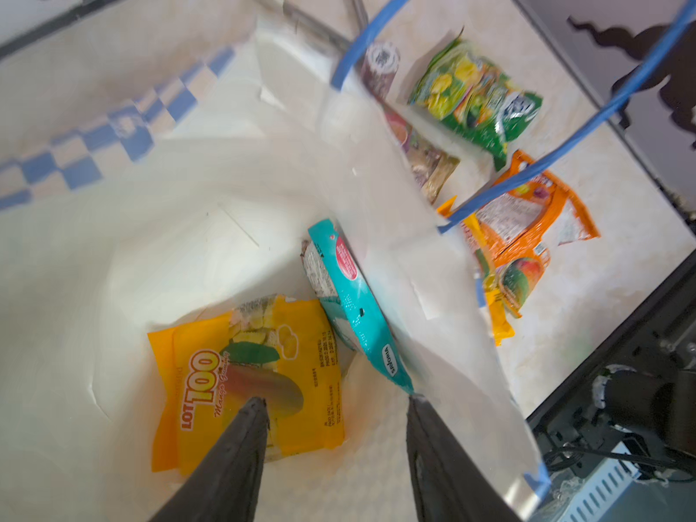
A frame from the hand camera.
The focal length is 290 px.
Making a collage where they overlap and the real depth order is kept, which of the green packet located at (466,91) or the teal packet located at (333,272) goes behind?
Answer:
the green packet
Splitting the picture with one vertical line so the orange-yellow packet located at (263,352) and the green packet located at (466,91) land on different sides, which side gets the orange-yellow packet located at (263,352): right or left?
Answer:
left
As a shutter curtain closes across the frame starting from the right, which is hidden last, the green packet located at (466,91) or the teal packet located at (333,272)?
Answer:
the teal packet
